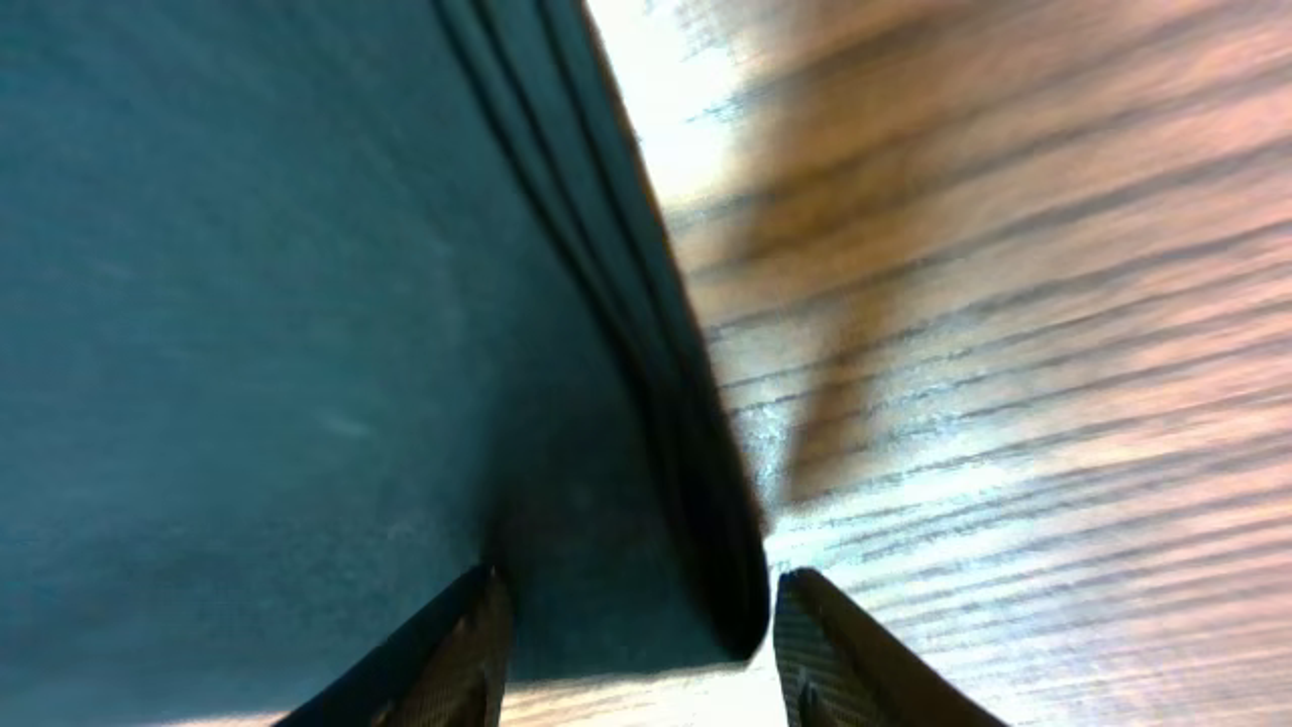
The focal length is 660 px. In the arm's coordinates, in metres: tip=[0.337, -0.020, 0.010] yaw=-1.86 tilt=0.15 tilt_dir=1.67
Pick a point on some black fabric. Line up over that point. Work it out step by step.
Black fabric: pixel (356, 384)
Spot straight below the gripper: (653, 524)
Error right in the picture ≈ -0.048 m
Error up in the picture ≈ 0.023 m
Picture right, in the arm's axes = (cos(yaw), sin(yaw)) = (cos(-1.86), sin(-1.86)) = (-0.285, -0.958)
Picture up, in the arm's axes = (-sin(yaw), cos(yaw)) = (0.958, -0.285)
Move = error right × picture right + error up × picture up = -0.048 × (-0.285, -0.958) + 0.023 × (0.958, -0.285) = (0.036, 0.039) m
New position = tip + move = (0.337, -0.020) + (0.036, 0.039) = (0.373, 0.019) m
Distance to move = √(0.036² + 0.039²) = 0.053 m
Lined up to begin with (within 0.02 m)? 0.053 ≥ 0.02, so no
